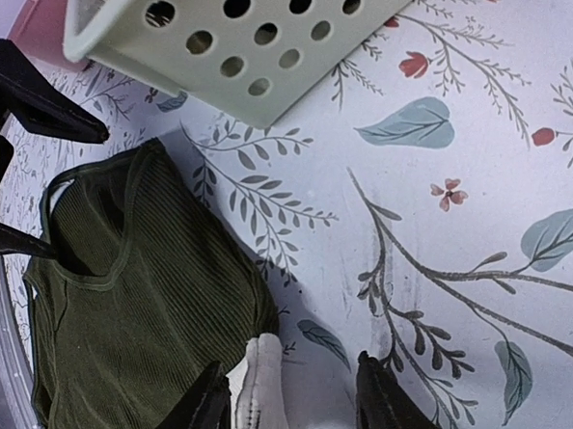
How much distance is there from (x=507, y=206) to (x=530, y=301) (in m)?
0.029

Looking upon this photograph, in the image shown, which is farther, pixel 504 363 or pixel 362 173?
pixel 362 173

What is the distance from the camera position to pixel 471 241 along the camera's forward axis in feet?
0.291

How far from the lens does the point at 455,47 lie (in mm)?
98

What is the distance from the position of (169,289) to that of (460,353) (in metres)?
0.113

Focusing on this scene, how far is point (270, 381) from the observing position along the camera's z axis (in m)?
0.097

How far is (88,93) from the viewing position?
25.0 cm

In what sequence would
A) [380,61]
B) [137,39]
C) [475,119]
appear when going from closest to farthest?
[137,39] → [475,119] → [380,61]

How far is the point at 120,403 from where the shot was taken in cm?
15.3

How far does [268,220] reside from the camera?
0.126m

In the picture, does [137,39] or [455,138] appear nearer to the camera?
[137,39]

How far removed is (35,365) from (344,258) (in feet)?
1.026

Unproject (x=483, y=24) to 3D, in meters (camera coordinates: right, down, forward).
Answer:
(0.073, -0.070, 0.093)

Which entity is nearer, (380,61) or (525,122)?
(525,122)

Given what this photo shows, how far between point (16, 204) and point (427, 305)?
0.467 meters

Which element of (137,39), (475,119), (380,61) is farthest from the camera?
(380,61)

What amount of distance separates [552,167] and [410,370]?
0.078 metres

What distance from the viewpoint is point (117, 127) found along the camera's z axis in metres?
0.203

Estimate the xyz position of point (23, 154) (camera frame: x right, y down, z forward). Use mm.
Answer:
(-366, -80, 351)

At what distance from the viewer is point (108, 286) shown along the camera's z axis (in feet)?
0.559

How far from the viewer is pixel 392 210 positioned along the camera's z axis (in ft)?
0.338

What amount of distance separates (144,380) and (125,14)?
0.531ft

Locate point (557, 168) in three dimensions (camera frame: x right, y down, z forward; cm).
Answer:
(8.3, -1.4, 7.7)
